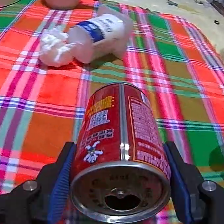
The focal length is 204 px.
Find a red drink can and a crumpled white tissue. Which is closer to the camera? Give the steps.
Red drink can: at (121, 147), depth ≈ 8.6 cm
Crumpled white tissue: at (55, 46), depth ≈ 21.3 cm
Depths: 8.6 < 21.3
Closer: red drink can
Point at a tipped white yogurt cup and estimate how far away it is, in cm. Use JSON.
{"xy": [103, 35], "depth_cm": 22.8}
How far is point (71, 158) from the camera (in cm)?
10.0
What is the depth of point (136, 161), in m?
0.080
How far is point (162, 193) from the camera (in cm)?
8.7
